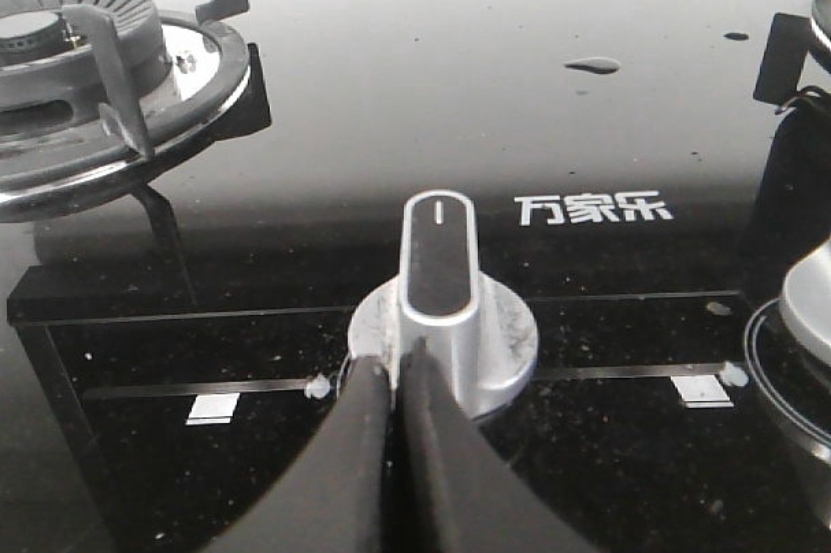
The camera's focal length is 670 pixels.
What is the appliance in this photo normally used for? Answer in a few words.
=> Cooking food
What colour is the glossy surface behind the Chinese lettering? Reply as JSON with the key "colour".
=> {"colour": "black"}
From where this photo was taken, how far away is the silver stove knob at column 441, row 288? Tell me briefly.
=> 128mm.
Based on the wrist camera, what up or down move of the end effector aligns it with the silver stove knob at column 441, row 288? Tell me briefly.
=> A correction of 13mm up.
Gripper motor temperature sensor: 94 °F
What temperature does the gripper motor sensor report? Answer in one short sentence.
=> The gripper motor sensor reports 94 °F.
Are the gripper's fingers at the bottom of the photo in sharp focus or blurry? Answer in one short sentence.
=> The gripper's fingers look blurry.
